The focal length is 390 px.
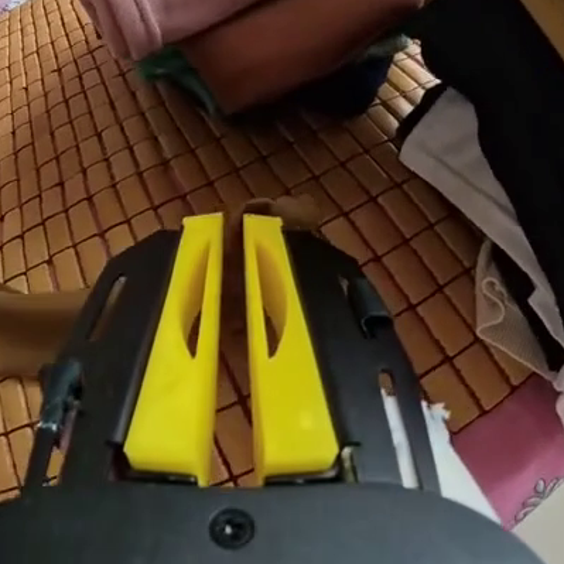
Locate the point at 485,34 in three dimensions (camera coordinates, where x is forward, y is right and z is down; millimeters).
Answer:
(183, 122, -134)

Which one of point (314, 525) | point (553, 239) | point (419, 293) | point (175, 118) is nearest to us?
point (314, 525)

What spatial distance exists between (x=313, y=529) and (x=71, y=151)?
0.401 meters

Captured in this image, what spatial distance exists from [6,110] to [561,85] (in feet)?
1.815

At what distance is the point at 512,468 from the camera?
22.5cm

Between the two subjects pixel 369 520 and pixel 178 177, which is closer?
pixel 369 520

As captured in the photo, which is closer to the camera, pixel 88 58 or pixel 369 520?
pixel 369 520

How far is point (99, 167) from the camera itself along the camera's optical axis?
1.094ft

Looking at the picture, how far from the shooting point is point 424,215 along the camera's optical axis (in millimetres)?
289

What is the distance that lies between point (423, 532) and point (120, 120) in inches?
16.10

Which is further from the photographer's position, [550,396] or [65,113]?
[65,113]

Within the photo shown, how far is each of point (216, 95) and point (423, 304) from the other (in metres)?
0.196

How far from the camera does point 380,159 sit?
31.0cm

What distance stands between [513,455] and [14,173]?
50.0 centimetres

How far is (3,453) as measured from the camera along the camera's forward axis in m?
0.239

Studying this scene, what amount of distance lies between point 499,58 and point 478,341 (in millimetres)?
175

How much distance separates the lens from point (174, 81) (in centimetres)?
34.6

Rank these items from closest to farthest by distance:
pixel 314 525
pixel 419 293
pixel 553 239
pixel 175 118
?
pixel 314 525 → pixel 553 239 → pixel 419 293 → pixel 175 118

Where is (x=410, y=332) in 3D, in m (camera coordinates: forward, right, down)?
(0.258, 0.085, 0.035)

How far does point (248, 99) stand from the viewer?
22.7cm

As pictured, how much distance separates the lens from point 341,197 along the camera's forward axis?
30.0 cm

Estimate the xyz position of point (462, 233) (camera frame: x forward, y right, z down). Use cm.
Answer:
(28.0, 13.6, -3.2)

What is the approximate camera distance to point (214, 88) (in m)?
0.231
